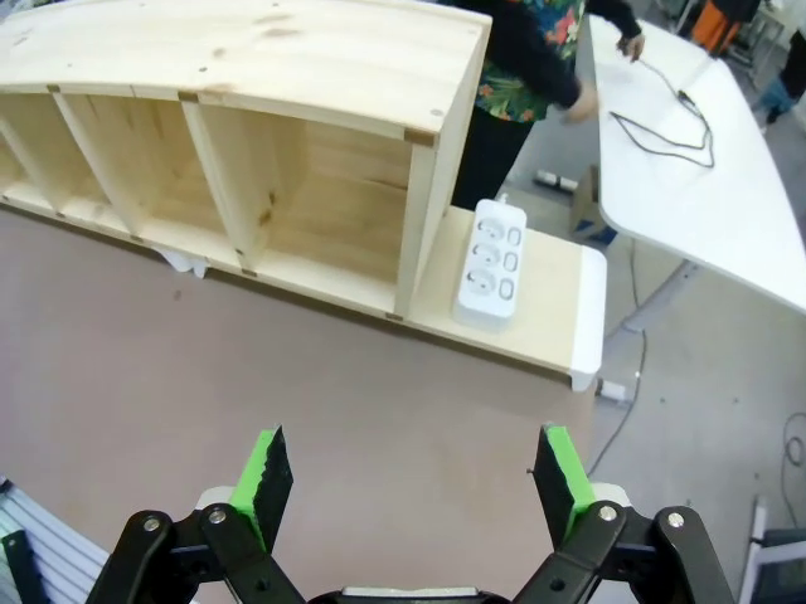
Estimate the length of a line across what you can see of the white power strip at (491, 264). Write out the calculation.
Actual size ≈ 6.8 cm
Edge pixels: (465, 259), (519, 271)
Size in the image = √((519 − 465)² + (271 − 259)²) = 55 px
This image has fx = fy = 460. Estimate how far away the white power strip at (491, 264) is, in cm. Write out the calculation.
Depth = focal length × actual size ÷ size in the image = 460 × 6.8 ÷ 55 = 56.9 cm
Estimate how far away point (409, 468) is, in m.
0.509
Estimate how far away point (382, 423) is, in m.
0.534
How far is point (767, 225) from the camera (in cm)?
80.4
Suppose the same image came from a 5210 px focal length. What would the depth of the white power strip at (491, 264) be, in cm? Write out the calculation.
Depth = focal length × actual size ÷ size in the image = 5210 × 6.8 ÷ 55 = 644.1 cm
